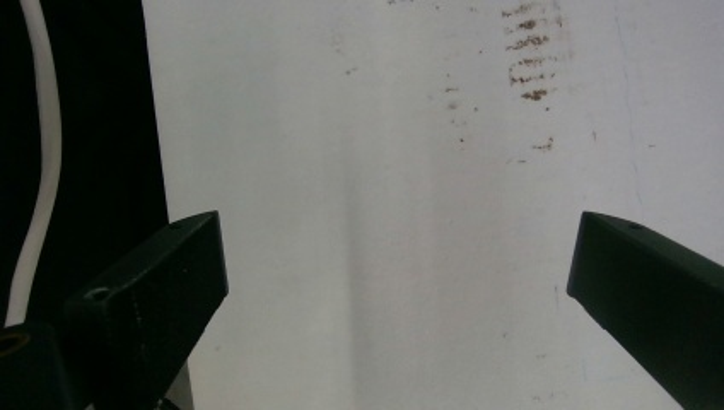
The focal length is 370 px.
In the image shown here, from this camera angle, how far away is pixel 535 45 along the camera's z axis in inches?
9.31

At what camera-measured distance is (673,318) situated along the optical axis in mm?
70

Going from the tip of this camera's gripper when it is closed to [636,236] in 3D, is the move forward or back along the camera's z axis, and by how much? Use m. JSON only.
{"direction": "back", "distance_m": 0.032}

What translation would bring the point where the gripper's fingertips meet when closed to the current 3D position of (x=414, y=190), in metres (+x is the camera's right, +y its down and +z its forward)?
(0.024, -0.015, 0.122)

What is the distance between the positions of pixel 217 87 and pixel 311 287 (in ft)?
0.448

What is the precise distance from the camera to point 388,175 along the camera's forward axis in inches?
9.18

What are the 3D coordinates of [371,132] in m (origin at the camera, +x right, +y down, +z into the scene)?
(0.006, -0.045, 0.233)

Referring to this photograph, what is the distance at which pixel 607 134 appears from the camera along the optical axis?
0.239 m

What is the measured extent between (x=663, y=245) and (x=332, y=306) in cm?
18.5

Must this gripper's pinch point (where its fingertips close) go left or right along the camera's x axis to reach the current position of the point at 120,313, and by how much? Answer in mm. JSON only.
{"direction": "left", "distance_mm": 48}

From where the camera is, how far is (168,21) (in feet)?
0.743

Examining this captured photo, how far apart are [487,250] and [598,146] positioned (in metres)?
0.099

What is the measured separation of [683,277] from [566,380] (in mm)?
212

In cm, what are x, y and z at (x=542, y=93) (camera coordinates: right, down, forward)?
(11.6, -7.1, 23.7)

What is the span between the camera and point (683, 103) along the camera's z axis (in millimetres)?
241

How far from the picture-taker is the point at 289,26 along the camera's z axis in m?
0.230

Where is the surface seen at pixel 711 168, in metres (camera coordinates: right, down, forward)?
(0.230, -0.024, 0.242)

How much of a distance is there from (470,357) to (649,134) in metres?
0.187

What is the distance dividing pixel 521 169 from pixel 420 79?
0.086 metres

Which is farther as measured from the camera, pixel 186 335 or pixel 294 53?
pixel 294 53

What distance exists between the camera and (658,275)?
0.239ft

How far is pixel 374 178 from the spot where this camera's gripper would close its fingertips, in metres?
0.123

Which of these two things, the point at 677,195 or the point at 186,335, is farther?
the point at 677,195

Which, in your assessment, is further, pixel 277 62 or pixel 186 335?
pixel 277 62

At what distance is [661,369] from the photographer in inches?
2.90
